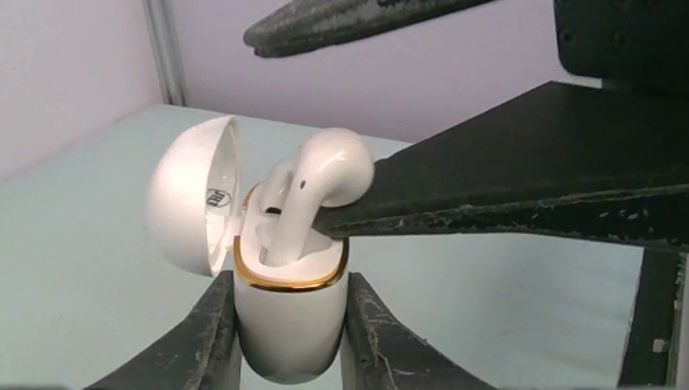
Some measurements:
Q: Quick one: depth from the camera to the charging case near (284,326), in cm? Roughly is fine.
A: 11
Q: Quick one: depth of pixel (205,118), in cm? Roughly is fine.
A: 85
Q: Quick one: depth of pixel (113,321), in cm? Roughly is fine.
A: 48
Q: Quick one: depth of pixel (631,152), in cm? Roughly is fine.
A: 11
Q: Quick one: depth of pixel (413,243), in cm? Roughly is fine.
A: 55
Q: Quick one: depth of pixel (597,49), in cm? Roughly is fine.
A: 14
